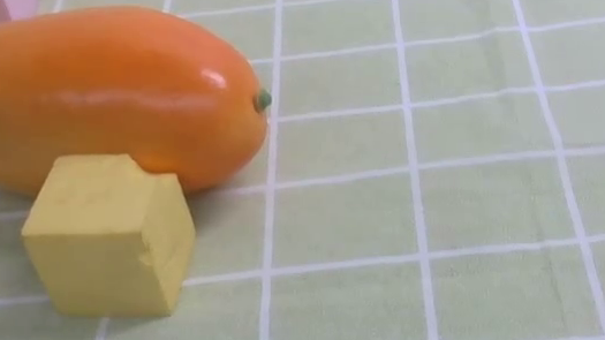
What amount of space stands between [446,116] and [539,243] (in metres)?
0.070

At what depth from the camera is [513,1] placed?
15.98 inches

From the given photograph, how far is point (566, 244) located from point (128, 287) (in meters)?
0.127

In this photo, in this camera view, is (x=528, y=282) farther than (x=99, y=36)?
No

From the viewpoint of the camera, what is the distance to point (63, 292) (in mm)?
305

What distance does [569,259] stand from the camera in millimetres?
296

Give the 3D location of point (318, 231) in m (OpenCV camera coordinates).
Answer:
(0.005, 0.019, 0.323)

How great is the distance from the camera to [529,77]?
0.366m

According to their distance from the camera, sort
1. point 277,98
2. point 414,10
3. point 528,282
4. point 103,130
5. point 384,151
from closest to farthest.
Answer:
point 528,282, point 103,130, point 384,151, point 277,98, point 414,10

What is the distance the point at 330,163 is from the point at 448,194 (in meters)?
0.044

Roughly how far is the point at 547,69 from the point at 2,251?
0.638 ft

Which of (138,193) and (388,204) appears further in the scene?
(388,204)

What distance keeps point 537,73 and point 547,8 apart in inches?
1.69

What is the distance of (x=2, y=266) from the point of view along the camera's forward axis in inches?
13.13

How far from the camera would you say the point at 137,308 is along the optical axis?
0.304 m

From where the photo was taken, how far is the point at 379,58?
392 mm

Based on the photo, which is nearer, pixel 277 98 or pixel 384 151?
pixel 384 151

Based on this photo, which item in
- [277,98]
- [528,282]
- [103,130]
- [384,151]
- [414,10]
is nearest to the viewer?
[528,282]

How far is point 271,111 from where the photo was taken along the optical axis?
377mm

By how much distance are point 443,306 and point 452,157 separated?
6.6cm

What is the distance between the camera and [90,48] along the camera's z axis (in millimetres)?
322

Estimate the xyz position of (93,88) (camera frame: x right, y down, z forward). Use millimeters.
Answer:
(-62, -24, 317)

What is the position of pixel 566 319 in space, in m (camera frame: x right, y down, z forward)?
(0.072, 0.041, 0.279)
